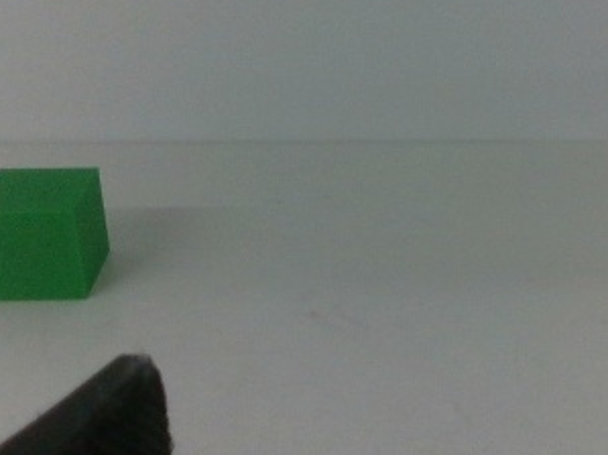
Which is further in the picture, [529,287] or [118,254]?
[118,254]

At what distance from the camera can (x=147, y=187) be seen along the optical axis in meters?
0.606

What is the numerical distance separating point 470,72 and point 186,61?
0.199 m

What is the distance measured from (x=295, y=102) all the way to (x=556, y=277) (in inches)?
9.64

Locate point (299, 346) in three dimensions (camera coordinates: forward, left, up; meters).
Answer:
(0.443, 0.002, -0.057)

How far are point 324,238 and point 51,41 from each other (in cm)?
24.8

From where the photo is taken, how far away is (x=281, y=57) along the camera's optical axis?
0.636 metres

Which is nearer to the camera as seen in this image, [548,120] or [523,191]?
[523,191]

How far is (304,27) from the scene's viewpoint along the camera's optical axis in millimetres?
625

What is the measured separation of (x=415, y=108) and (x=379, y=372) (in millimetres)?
277

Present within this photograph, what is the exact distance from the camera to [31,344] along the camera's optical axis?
1.492 feet

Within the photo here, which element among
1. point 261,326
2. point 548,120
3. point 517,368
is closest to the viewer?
point 517,368

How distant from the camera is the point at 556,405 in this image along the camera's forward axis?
15.55 inches

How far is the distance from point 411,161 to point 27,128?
0.275 m

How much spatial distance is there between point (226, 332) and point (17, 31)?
0.990 ft

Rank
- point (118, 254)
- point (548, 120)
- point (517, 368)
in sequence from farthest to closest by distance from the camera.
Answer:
point (548, 120)
point (118, 254)
point (517, 368)

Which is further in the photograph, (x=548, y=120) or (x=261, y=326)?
(x=548, y=120)

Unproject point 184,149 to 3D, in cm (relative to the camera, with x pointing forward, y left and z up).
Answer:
(66.0, 8.5, 5.6)

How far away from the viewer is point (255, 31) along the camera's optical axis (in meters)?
0.628

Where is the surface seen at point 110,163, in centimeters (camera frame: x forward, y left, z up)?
(64.0, 13.1, 4.4)

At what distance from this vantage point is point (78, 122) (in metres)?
0.668

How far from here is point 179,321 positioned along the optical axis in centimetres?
46.6

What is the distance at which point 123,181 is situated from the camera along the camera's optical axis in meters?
0.616
